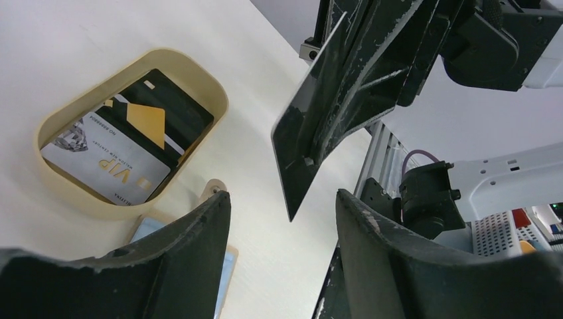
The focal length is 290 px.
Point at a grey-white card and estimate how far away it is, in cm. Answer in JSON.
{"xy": [92, 151], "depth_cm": 24.2}
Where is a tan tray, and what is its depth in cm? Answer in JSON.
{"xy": [166, 60], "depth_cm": 31.9}
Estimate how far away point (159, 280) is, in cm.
6.4
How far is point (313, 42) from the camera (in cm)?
18.7
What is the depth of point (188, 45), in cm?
39.2
